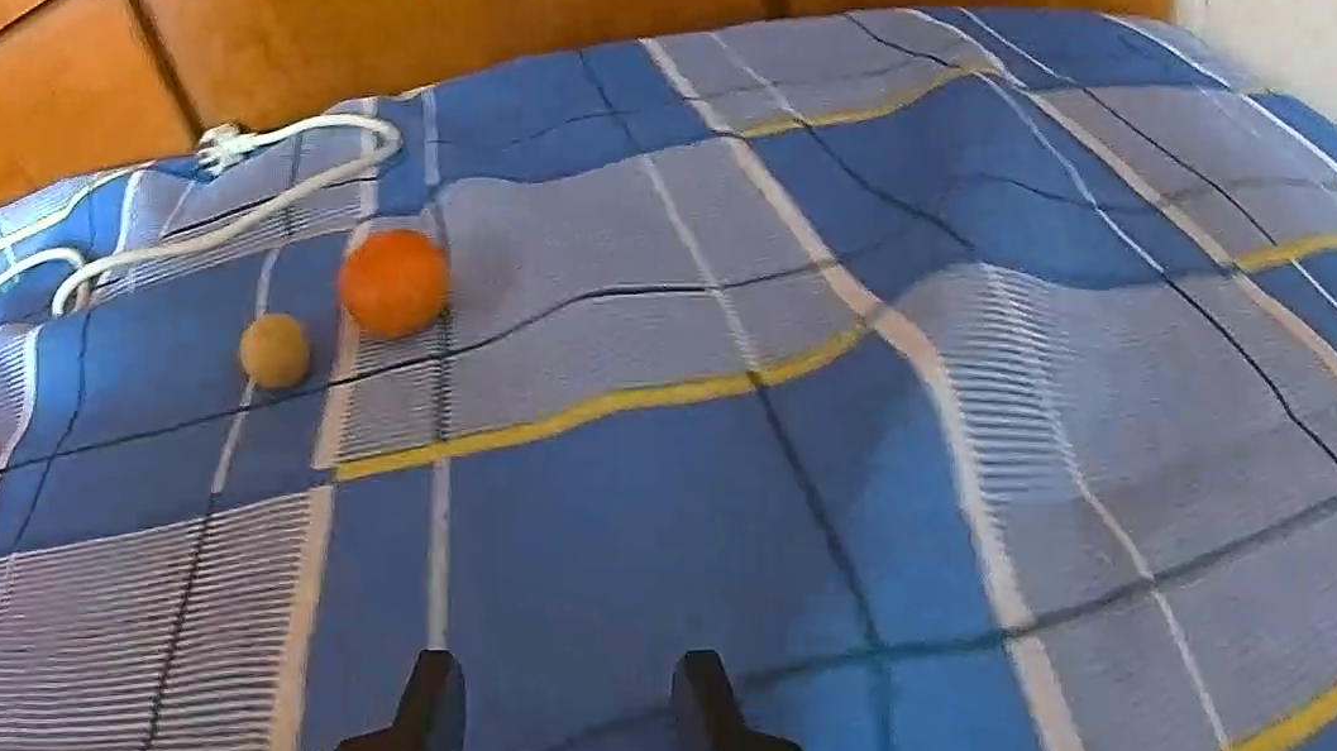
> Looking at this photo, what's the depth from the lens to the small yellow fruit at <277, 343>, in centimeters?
25.8
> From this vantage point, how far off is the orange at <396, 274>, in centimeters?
25.4
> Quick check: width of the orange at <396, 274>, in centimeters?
3.8
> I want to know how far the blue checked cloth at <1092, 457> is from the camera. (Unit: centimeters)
16.9
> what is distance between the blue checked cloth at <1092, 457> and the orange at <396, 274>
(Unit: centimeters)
22.1
